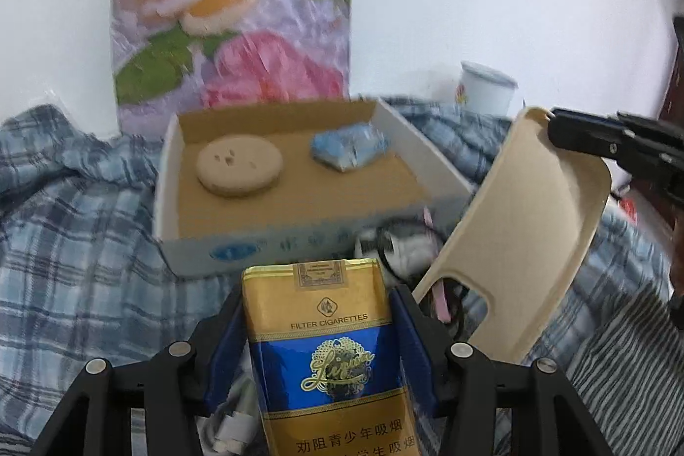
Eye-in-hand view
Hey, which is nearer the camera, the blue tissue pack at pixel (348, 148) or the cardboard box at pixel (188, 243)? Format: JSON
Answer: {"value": "cardboard box"}
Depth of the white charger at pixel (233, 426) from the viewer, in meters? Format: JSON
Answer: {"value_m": 0.112}
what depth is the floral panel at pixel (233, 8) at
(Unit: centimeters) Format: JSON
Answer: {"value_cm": 28.2}
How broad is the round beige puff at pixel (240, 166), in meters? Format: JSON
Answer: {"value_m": 0.081}
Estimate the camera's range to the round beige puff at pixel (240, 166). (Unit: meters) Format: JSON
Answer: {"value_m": 0.264}
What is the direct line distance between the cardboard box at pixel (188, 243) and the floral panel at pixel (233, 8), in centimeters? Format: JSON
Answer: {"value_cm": 28.0}
